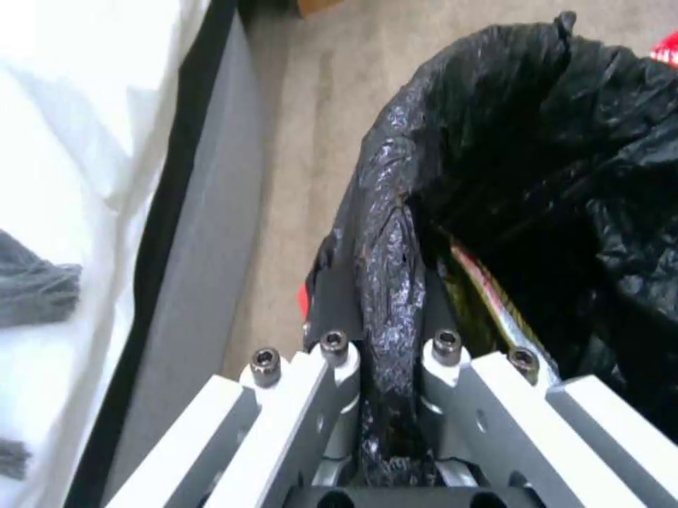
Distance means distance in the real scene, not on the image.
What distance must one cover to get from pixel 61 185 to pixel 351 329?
1.046 feet

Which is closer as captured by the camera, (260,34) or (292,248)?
(292,248)

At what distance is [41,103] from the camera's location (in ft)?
0.970

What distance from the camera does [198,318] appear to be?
56.7 cm

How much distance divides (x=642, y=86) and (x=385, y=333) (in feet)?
0.520

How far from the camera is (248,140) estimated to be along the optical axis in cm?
78.5

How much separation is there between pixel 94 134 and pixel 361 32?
83.9 cm

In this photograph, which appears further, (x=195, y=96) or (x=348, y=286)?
(x=195, y=96)

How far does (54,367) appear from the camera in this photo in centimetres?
27.7

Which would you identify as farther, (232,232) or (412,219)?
(232,232)

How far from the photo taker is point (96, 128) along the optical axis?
344 millimetres

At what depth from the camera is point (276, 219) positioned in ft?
2.509

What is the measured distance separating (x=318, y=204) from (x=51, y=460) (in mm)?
548

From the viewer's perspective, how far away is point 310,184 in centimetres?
78.5

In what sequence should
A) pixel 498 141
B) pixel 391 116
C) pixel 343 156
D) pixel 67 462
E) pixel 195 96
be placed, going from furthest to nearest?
pixel 343 156 > pixel 195 96 > pixel 67 462 > pixel 498 141 > pixel 391 116

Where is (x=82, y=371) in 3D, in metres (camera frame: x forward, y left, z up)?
(0.303, 0.229, -0.075)

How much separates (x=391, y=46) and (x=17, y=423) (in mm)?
939

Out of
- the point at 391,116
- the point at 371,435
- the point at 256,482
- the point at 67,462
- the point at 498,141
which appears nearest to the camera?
the point at 256,482

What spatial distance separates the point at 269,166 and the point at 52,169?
579 millimetres

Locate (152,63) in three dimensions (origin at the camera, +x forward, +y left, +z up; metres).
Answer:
(0.429, 0.238, 0.183)

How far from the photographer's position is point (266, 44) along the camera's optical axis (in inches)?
45.13

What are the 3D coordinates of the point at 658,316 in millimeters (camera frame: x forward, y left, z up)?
(166, -153, -21)

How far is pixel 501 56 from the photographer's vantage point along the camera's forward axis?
0.480 ft
